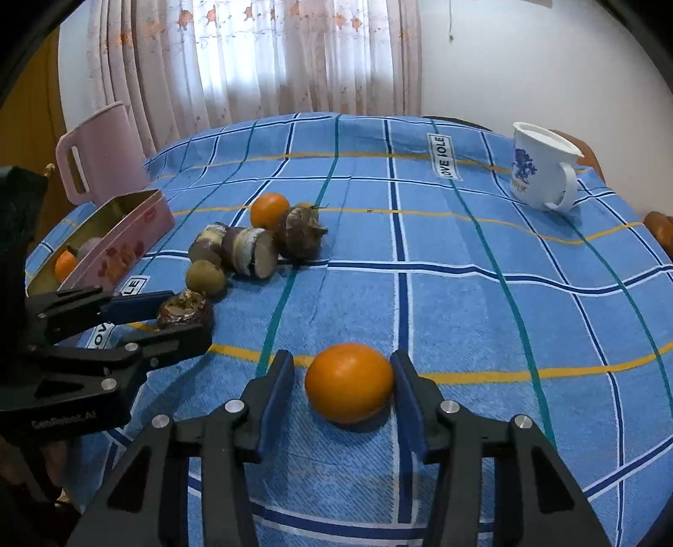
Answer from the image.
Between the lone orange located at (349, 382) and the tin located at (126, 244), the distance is 25.1 centimeters.
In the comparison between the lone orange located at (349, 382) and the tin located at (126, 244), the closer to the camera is the lone orange.
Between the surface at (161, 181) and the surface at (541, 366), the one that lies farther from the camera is the surface at (161, 181).
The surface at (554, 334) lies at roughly 12.3 centimeters from the camera.
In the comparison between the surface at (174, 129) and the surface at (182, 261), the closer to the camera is the surface at (182, 261).
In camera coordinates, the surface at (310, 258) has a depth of 18.9 centimeters.
